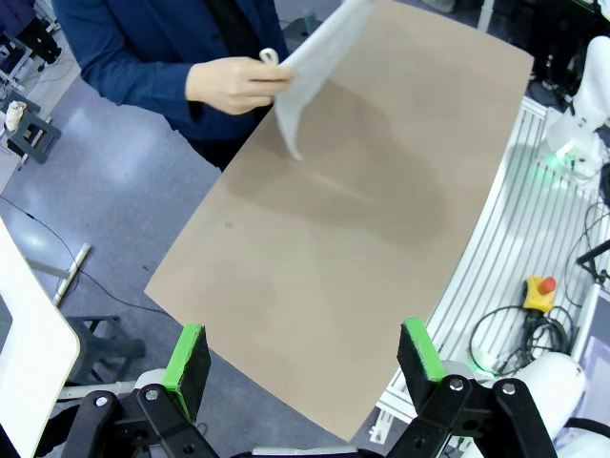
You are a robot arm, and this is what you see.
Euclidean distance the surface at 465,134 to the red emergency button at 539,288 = 16.8 in
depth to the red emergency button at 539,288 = 27.6 in
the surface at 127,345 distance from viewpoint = 60.8 in
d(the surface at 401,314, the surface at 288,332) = 9.5 in
